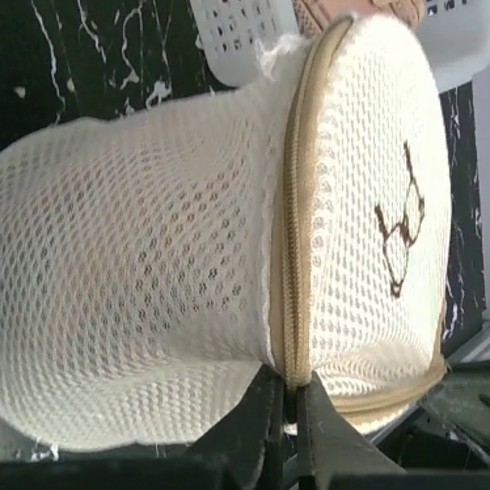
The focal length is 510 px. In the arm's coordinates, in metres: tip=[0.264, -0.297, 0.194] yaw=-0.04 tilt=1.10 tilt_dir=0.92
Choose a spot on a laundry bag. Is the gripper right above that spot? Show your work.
Laundry bag: at (136, 260)
Where the gripper would land: (40, 332)
Gap right in the image ≈ -0.026 m (measured parallel to the ground, though from here the point appears right of the landing spot)
Gap up in the image ≈ 0.034 m
Image right, in the arm's axes = (cos(yaw), sin(yaw)) = (cos(-0.04), sin(-0.04)) = (0.999, -0.040)
Image up, in the arm's axes = (-sin(yaw), cos(yaw)) = (0.040, 0.999)
Move = gap right × image right + gap up × image up = -0.026 × (0.999, -0.040) + 0.034 × (0.040, 0.999) = (-0.025, 0.035) m
Target = tip + move = (0.264, -0.297) + (-0.025, 0.035) = (0.239, -0.262) m
Distance to move = √((-0.025)² + 0.035²) = 0.043 m
Lined up (within 0.02 m)? 0.043 ≥ 0.02, so no
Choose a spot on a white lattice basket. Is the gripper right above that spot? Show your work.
White lattice basket: at (457, 32)
Where the gripper would land: (40, 332)
Gap right in the image ≈ 0.289 m
Gap up in the image ≈ 0.234 m
Image right, in the arm's axes = (cos(yaw), sin(yaw)) = (cos(-0.04), sin(-0.04)) = (0.999, -0.040)
Image up, in the arm's axes = (-sin(yaw), cos(yaw)) = (0.040, 0.999)
Move = gap right × image right + gap up × image up = 0.289 × (0.999, -0.040) + 0.234 × (0.040, 0.999) = (0.298, 0.222) m
Target = tip + move = (0.264, -0.297) + (0.298, 0.222) = (0.562, -0.075) m
Distance to move = √(0.298² + 0.222²) = 0.372 m
Lined up (within 0.02 m)? 0.372 ≥ 0.02, so no
